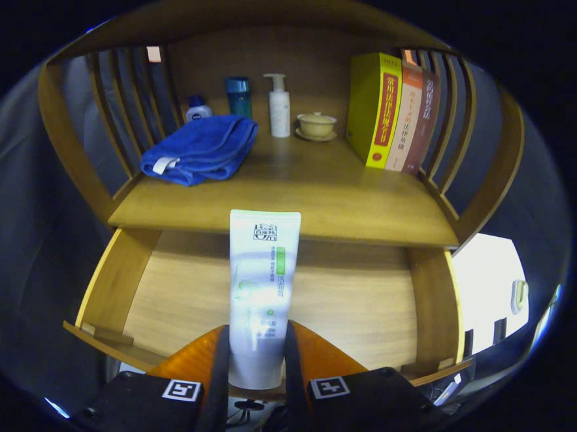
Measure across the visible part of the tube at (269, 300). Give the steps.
Real size ≈ 3.6 cm
Opposite edges: (230, 299), (291, 301)
Size in the image = √((291 - 230)² + (301 - 299)²) = 61 px
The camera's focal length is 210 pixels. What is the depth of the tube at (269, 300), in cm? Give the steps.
Distance from the camera = focal length × real size / size in the image = 210 × 3.6 / 61 = 12.4 cm
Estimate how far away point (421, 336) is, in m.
0.25
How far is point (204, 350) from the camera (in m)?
0.10
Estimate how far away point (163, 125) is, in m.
0.37
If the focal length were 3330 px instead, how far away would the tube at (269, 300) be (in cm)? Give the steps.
Distance from the camera = focal length × real size / size in the image = 3330 × 3.6 / 61 = 196.5 cm
